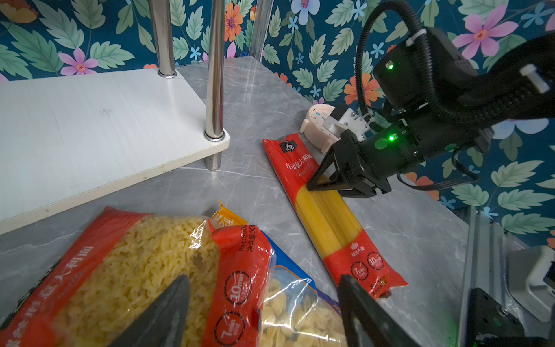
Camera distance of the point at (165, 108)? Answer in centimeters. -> 29.0 centimeters
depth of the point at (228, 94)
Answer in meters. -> 0.470 meters
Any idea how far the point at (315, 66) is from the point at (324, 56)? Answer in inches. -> 1.4 inches
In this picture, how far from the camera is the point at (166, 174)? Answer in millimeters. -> 299 millimeters
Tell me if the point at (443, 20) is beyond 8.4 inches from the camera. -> Yes
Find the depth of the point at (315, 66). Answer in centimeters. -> 56.8 centimeters
